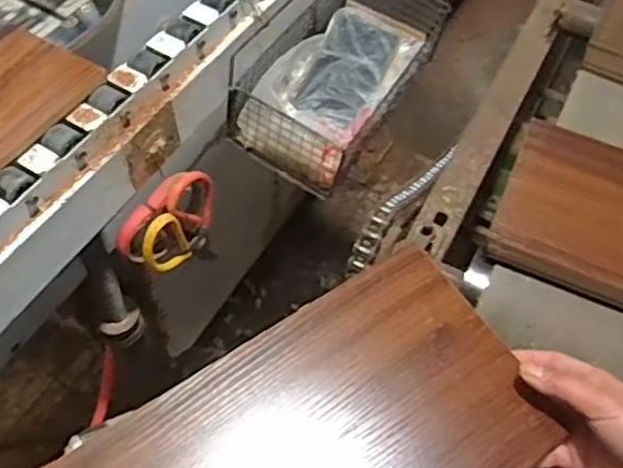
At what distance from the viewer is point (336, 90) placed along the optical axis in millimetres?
727

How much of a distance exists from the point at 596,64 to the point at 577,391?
58.0cm

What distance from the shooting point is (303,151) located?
66.0 centimetres

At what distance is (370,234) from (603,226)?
0.828 feet

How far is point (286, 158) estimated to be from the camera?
26.79 inches

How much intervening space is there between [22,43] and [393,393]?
1.345ft

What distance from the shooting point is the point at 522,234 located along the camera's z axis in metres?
0.703

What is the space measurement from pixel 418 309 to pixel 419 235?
256 mm

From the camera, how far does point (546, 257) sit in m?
0.688

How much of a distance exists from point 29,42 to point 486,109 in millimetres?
627

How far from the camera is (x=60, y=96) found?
50.1 cm

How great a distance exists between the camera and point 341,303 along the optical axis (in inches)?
22.22

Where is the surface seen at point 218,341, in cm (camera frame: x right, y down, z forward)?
(-19.0, 21.2, 139.1)

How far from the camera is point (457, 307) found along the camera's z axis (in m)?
0.563

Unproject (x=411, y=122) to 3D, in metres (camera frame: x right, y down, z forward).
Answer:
(0.261, -0.296, 1.697)

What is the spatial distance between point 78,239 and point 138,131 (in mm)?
101

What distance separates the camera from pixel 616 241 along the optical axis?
28.06 inches

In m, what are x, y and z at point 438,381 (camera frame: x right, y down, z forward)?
(0.101, 0.113, 0.541)
